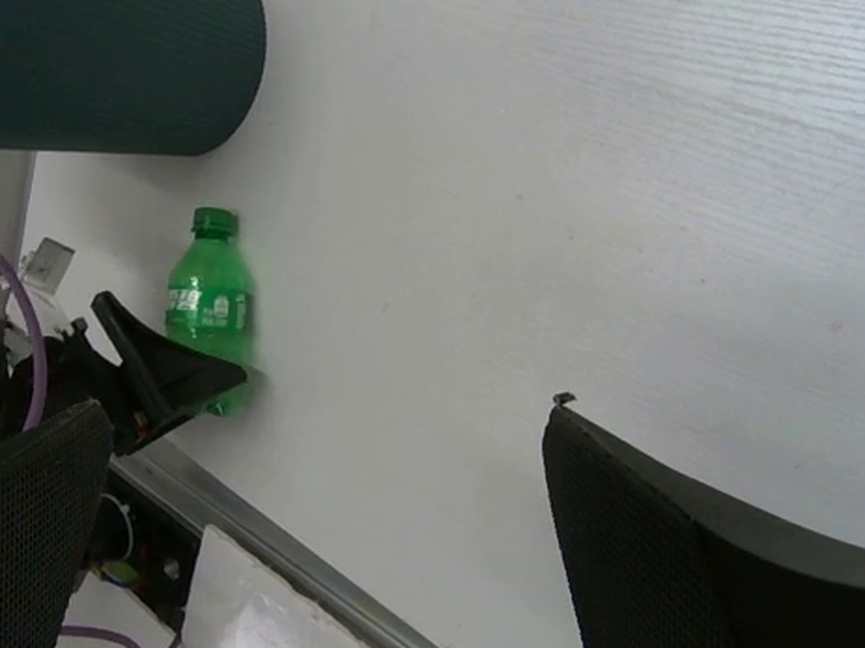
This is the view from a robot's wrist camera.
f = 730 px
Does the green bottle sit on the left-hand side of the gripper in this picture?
Yes.
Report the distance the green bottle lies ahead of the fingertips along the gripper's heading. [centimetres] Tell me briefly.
27.5 cm along the approach axis.
